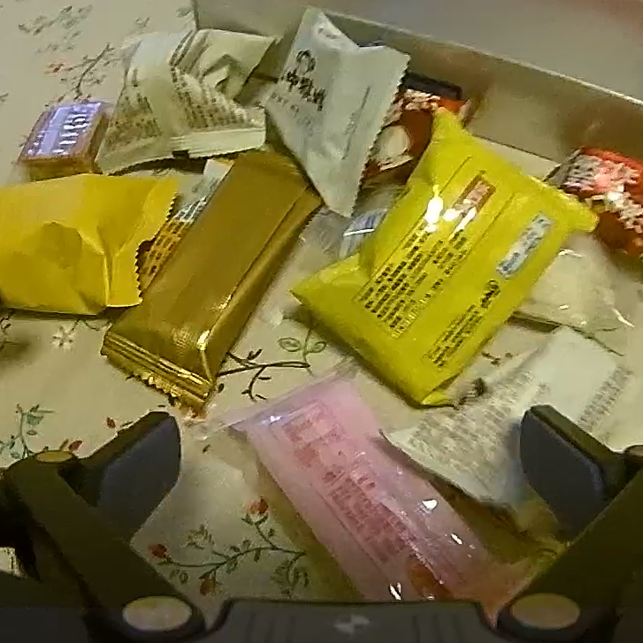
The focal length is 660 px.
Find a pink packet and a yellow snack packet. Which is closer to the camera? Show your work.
Pink packet: pixel (386, 526), depth ≈ 16.2 cm
Yellow snack packet: pixel (470, 235), depth ≈ 19.9 cm
Depths: 16.2 < 19.9
Closer to the camera: pink packet
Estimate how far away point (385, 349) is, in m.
0.202
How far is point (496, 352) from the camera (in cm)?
22.5
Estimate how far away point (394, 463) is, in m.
0.172
